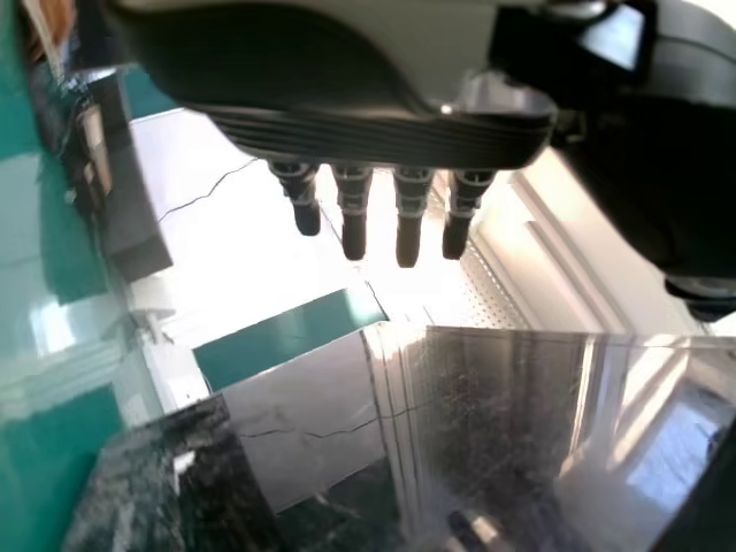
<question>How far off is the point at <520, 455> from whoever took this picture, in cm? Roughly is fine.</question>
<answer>12cm</answer>
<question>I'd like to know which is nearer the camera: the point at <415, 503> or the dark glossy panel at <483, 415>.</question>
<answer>the point at <415, 503></answer>
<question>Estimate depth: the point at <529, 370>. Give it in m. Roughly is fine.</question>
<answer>0.17m</answer>
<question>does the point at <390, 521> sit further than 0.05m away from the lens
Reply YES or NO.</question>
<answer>YES</answer>
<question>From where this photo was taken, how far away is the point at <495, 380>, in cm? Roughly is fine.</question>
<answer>18cm</answer>
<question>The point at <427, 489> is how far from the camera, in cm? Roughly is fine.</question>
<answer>12cm</answer>
